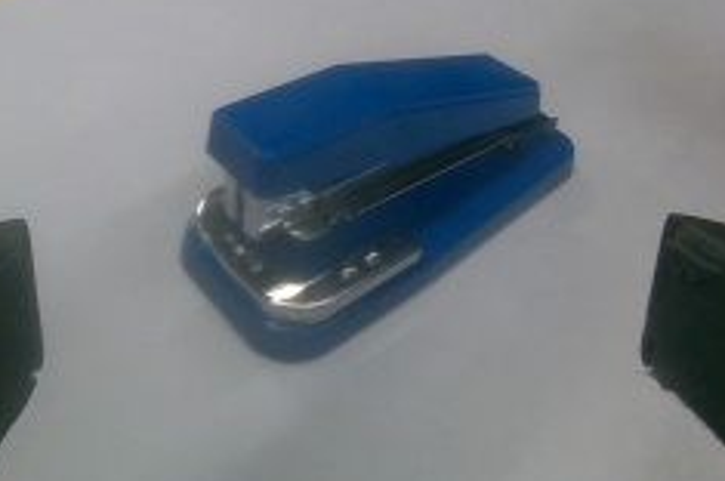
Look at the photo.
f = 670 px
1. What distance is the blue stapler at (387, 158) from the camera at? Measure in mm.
176 mm or so.
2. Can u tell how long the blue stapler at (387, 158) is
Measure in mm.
115 mm end to end.
